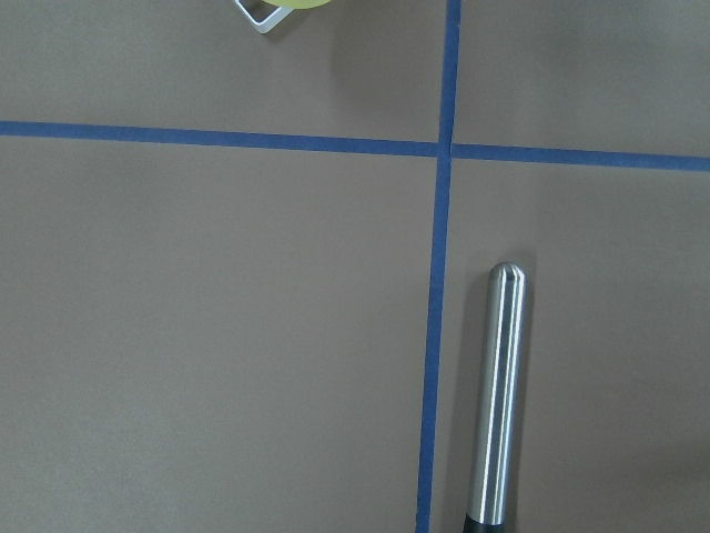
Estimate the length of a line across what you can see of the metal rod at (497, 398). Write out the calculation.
Actual span ~ 2.2 cm
Edge pixels: (479, 397), (514, 400)
Span in the image = sqrt((514 - 479)**2 + (400 - 397)**2) = 35 px
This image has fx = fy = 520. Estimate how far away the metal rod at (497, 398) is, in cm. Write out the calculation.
Distance from the camera = focal length * actual span / span in the image = 520 * 2.2 / 35 = 32.7 cm
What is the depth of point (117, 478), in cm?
36.4
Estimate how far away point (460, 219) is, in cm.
35.3
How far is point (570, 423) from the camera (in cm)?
36.0
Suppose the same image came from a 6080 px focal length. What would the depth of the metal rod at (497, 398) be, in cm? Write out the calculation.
Distance from the camera = focal length * actual span / span in the image = 6080 * 2.2 / 35 = 382.2 cm
